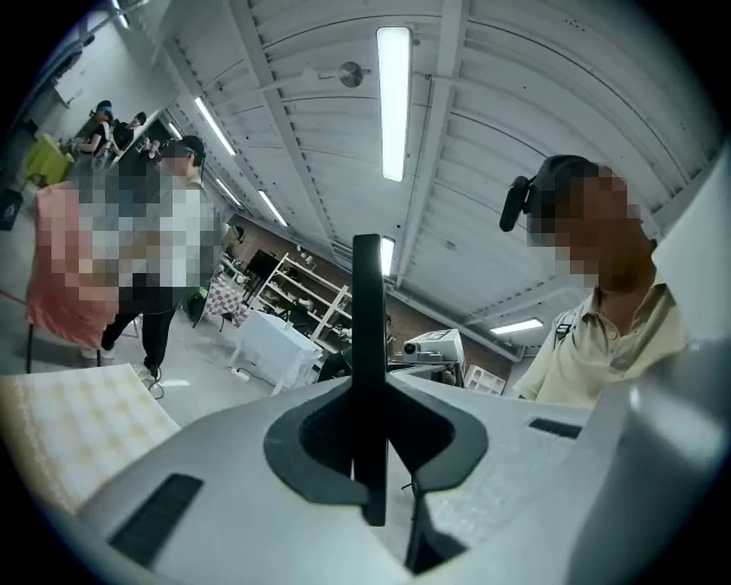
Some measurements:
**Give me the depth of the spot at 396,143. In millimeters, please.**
1094mm from the camera.

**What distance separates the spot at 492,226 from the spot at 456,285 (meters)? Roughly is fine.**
Just about 1.64m.

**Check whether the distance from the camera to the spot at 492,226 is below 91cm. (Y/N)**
N

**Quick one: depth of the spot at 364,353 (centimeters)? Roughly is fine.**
Roughly 8cm.

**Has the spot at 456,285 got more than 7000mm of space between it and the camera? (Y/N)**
N

